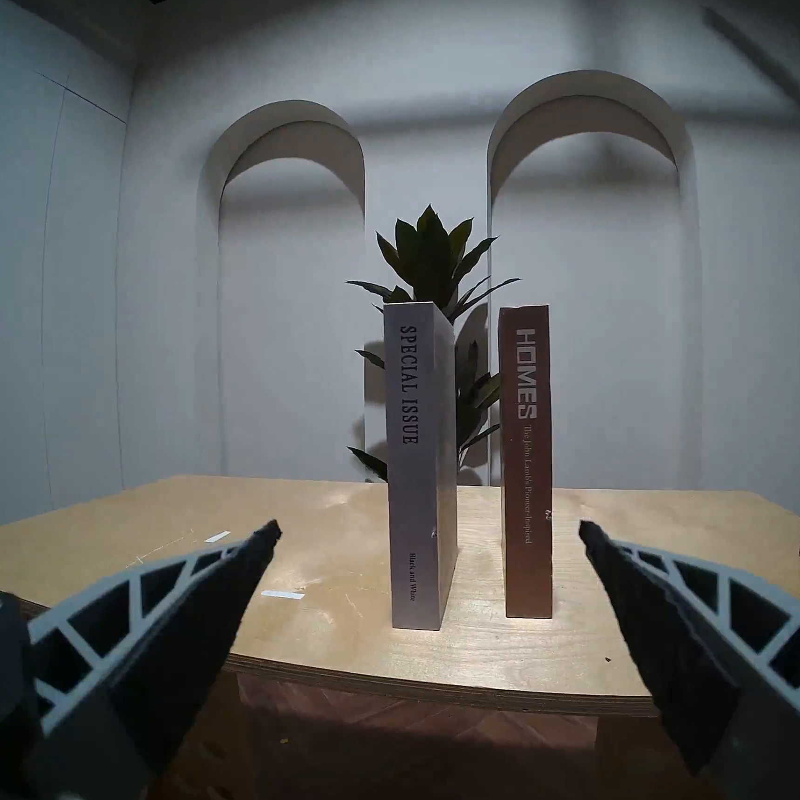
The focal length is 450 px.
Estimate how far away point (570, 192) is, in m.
1.828
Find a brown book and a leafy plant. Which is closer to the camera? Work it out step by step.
Brown book: pixel (524, 353), depth: about 37.4 cm
Leafy plant: pixel (429, 256), depth: about 144.0 cm
Depths: 37.4 < 144.0
Closer to the camera: brown book
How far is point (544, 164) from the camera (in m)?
1.839
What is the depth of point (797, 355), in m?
1.544
